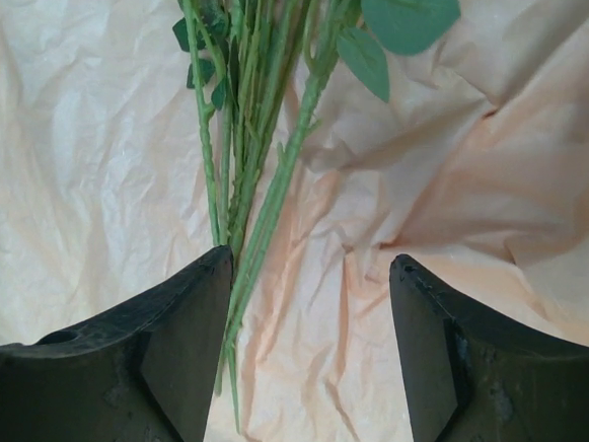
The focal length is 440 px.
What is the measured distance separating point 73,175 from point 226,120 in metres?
0.14

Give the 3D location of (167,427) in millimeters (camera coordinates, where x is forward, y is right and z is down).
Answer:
(90, -25, 42)

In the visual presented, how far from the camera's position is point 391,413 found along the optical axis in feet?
0.86

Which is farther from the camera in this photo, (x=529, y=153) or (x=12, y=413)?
(x=529, y=153)

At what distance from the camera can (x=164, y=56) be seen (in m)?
0.27

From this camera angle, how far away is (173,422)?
9.4 centimetres

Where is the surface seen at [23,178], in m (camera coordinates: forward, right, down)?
(0.347, -0.208, -0.033)

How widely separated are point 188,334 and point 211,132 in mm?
173

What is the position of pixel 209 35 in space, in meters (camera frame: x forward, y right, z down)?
(0.236, -0.046, -0.100)

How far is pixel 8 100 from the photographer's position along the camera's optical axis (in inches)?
12.79

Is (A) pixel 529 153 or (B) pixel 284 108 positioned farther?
(B) pixel 284 108

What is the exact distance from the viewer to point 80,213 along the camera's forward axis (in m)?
0.33

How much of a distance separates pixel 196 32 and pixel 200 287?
0.566ft

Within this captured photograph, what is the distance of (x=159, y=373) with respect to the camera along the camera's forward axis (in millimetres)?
85

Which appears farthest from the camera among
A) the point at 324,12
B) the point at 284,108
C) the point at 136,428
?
the point at 284,108

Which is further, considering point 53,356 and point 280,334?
point 280,334

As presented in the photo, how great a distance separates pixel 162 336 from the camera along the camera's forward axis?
0.284 ft

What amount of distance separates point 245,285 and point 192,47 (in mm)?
139

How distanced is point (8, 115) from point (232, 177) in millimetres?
197

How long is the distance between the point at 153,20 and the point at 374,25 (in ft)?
0.55

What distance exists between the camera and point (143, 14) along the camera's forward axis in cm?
26.9

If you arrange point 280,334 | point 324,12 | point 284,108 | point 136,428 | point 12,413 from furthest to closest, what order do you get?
point 280,334, point 284,108, point 324,12, point 136,428, point 12,413

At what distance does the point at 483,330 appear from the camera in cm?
8.0
